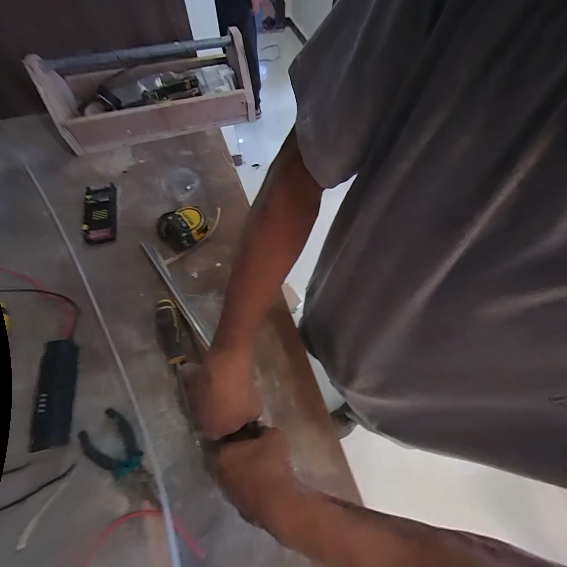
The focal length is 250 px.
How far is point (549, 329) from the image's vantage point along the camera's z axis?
0.14m

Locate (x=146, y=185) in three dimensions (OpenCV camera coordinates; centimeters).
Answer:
(-31.0, -22.1, 56.2)

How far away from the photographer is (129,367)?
39.5 cm

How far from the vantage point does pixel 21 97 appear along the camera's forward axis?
0.57 metres

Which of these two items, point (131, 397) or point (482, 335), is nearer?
point (482, 335)

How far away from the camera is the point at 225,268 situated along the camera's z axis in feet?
1.58

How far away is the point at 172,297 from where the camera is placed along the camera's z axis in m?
0.45

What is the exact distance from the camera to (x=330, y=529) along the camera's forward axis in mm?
213

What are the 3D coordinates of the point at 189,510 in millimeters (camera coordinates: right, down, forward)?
(-123, 296, 325)

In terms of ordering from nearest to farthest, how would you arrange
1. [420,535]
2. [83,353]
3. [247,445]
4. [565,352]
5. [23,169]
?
[565,352] → [420,535] → [247,445] → [83,353] → [23,169]

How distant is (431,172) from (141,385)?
0.45 meters

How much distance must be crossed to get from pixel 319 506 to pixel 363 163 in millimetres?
321

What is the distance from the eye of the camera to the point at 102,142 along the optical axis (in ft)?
1.92

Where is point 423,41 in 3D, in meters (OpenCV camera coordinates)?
(0.087, -0.150, 0.154)

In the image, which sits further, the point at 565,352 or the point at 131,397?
the point at 131,397

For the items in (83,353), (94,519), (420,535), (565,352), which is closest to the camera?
(565,352)

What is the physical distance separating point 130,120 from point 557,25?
700 millimetres

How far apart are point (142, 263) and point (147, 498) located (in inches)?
14.41

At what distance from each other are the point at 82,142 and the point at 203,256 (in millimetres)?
423

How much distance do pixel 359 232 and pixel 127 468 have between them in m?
0.42

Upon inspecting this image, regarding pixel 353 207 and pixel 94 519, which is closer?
pixel 353 207

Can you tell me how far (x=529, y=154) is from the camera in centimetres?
12.9

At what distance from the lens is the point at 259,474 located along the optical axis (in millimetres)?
259
